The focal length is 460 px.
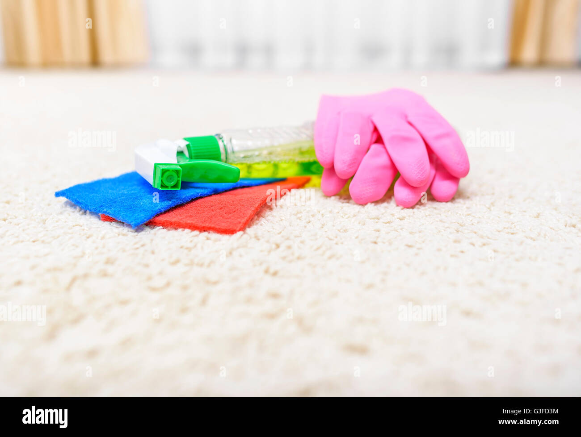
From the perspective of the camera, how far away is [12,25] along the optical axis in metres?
2.48

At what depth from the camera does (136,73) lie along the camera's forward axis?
2.39m

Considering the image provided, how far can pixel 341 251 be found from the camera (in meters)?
0.48

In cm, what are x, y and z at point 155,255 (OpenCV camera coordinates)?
(-14, 4, 46)

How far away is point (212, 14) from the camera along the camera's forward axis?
2.57 metres

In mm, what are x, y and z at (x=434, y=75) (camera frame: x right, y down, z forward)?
(761, -758, 2418)

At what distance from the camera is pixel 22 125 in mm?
1091

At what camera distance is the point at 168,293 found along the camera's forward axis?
40 centimetres

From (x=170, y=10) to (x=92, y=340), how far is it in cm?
260

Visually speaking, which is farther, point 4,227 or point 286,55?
point 286,55

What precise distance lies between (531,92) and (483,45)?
1063mm

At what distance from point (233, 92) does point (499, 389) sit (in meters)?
1.61

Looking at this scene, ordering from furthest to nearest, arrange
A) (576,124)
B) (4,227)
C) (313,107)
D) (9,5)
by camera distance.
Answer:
(9,5), (313,107), (576,124), (4,227)

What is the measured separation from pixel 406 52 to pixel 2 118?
2.20 meters

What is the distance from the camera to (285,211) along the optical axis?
58cm

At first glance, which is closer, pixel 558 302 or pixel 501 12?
pixel 558 302

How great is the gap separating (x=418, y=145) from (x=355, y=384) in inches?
14.5

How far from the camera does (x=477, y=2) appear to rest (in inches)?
101

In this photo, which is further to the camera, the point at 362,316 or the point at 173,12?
the point at 173,12

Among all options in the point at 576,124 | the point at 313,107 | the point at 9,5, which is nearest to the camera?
the point at 576,124

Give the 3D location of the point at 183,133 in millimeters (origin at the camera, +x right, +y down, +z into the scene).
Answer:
(-246, -197, 1059)

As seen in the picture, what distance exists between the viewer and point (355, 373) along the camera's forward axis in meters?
0.33

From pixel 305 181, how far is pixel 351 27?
2233 millimetres
